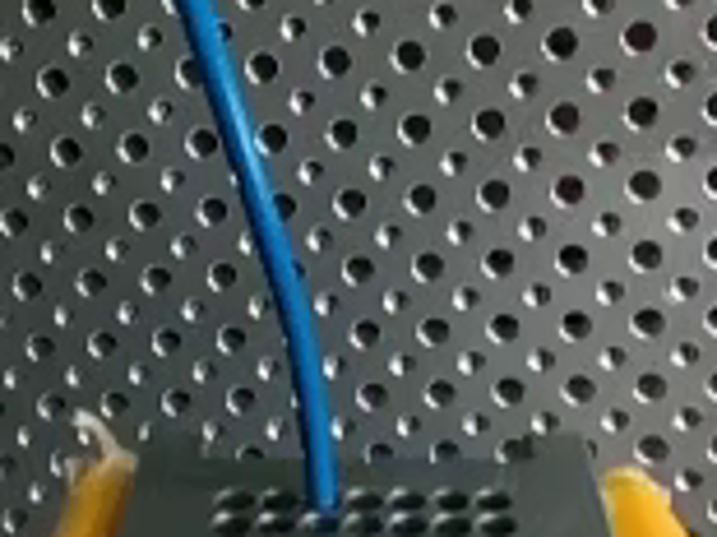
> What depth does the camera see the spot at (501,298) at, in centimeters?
Roughly 39.3 cm.
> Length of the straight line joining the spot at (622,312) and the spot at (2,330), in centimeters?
About 18.4 cm apart.
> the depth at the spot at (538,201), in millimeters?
Approximately 382 mm.
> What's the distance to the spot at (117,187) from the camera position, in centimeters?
Roughly 39.7 cm from the viewpoint.
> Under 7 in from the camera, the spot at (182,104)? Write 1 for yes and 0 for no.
0
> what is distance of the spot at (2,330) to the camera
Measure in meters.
0.419 m from the camera.
